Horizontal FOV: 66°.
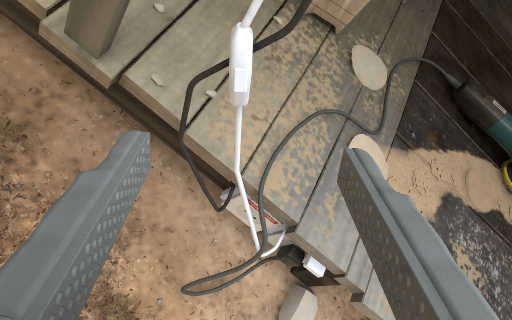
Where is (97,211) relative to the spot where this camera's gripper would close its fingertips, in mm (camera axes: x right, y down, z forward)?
(-39, 15, -60)

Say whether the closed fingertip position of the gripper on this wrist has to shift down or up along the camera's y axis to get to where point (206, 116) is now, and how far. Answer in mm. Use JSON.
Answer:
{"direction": "up", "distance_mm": 61}

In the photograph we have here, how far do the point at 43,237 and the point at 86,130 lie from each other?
0.67 meters

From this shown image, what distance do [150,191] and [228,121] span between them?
258 millimetres

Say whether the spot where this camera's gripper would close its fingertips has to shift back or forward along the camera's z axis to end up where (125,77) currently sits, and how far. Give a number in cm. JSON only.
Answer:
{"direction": "forward", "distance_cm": 35.0}

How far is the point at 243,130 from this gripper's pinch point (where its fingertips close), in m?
0.42

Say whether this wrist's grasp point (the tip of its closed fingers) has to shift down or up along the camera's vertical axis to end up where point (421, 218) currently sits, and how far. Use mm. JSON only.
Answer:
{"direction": "down", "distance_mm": 19}

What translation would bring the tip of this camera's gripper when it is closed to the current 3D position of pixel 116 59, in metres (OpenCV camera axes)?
(-0.178, -0.130, 0.345)

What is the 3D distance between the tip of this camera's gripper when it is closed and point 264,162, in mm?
420

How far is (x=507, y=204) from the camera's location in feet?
3.00

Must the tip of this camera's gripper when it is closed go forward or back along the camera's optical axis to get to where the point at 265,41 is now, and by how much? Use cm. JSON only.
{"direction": "forward", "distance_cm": 13.6}

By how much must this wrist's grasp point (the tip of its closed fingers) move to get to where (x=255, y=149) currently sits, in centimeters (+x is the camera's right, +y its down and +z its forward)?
(0.3, -1.5, 42.0)

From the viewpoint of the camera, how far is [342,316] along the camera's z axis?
0.89 metres

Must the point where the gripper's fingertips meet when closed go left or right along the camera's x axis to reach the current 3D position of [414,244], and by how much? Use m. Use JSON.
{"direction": "right", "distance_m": 0.047}

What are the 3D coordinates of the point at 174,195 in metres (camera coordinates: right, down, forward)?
(-0.158, 0.069, 0.765)

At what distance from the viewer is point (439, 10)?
1.03 metres

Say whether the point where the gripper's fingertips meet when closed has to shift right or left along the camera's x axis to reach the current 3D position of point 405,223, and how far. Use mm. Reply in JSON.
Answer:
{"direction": "right", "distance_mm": 48}

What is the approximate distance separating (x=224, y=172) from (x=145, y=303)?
0.965 ft

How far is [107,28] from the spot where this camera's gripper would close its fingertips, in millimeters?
350

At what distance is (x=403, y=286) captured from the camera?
0.10 metres
